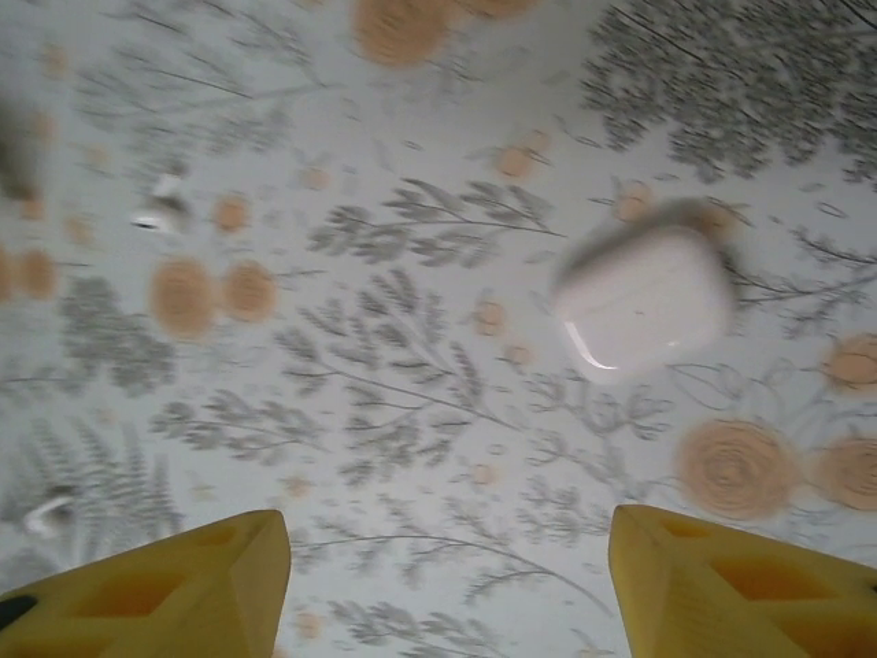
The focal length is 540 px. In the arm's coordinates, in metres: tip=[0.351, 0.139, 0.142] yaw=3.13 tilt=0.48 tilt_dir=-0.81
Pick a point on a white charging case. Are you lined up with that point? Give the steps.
White charging case: pixel (647, 302)
Where the gripper would land: (554, 386)
Error right in the image ≈ 0.034 m
Error up in the image ≈ 0.034 m
Image right, in the arm's axes = (cos(yaw), sin(yaw)) = (cos(3.13), sin(3.13)) = (-1.000, 0.012)
Image up, in the arm's axes = (-sin(yaw), cos(yaw)) = (-0.012, -1.000)
Move = error right * image right + error up * image up = 0.034 * (-1.000, 0.012) + 0.034 * (-0.012, -1.000) = (-0.034, -0.034) m
New position = tip + move = (0.351, 0.139) + (-0.034, -0.034) = (0.317, 0.105) m
Length of the move = sqrt((-0.034)^2 + (-0.034)^2) = 0.048 m
Lined up (within 0.02 m)? 0.048 >= 0.02, so no
